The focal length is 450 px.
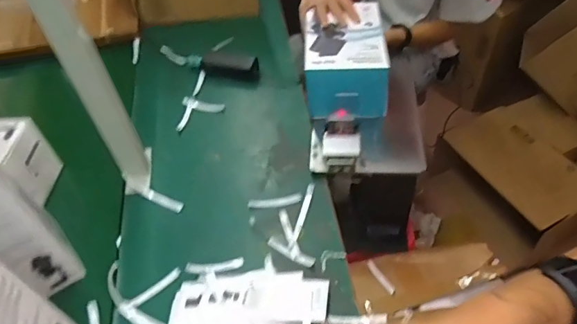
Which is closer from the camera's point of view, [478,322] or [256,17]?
[478,322]

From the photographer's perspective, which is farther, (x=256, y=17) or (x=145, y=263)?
(x=256, y=17)

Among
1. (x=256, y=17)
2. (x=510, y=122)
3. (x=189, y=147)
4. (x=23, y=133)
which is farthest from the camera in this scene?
(x=510, y=122)

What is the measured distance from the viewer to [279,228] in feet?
2.413

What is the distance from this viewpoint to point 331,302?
0.633 metres

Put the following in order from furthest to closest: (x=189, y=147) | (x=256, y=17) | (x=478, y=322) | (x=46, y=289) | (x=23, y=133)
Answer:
(x=256, y=17) → (x=189, y=147) → (x=23, y=133) → (x=46, y=289) → (x=478, y=322)

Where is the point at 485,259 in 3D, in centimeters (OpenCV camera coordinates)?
(39.1, 19.4, 83.8)

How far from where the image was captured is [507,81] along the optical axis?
1801 mm

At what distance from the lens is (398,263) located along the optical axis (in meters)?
0.868

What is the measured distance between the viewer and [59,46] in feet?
2.076

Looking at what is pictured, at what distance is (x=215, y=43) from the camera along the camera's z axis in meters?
1.089

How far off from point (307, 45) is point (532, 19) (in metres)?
1.222

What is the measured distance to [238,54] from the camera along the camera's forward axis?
1053 millimetres

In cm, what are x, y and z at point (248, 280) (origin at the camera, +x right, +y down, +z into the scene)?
(-5.9, 17.9, 67.0)

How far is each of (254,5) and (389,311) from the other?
815 millimetres

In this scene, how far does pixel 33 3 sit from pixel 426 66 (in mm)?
991

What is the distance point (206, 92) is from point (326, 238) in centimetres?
44.9

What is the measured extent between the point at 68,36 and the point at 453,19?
951 millimetres

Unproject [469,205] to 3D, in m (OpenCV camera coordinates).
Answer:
(0.668, 0.161, 1.577)

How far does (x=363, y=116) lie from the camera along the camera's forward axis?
2.837 ft

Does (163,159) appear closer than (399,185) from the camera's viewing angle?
Yes

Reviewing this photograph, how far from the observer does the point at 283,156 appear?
854 mm

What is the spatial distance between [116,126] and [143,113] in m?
0.227
